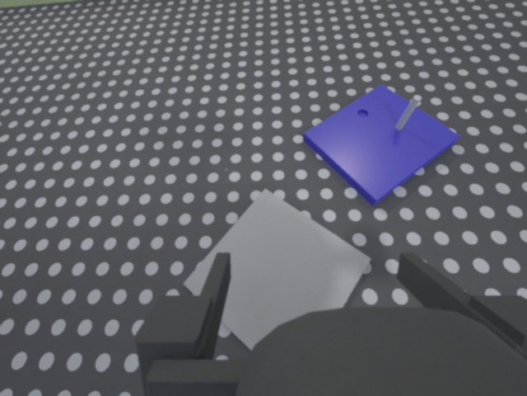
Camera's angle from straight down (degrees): 26
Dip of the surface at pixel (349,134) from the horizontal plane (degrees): 0
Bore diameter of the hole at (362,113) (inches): 0.4
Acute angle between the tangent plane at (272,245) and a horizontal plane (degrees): 0
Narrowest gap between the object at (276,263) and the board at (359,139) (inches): 1.4
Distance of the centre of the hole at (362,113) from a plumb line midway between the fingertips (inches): 5.5
